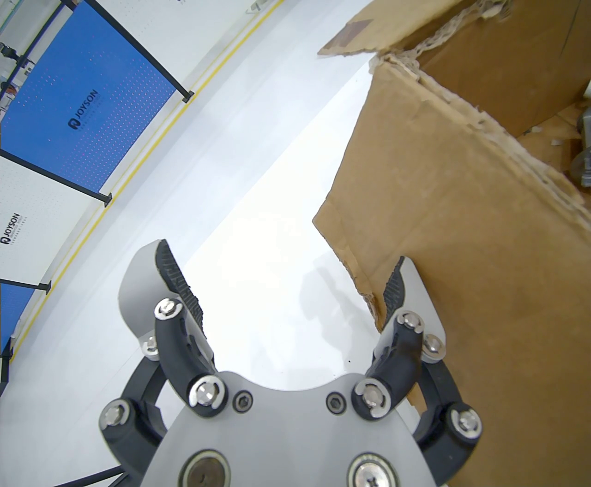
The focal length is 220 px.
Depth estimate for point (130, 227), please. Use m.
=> 1.913 metres.
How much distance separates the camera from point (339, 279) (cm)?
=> 24.5 centimetres.
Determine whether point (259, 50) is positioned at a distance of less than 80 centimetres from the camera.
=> No.
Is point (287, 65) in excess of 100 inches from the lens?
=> No.
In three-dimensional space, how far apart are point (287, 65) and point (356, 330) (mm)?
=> 1992 millimetres.
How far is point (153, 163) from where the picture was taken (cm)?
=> 208.2 centimetres.
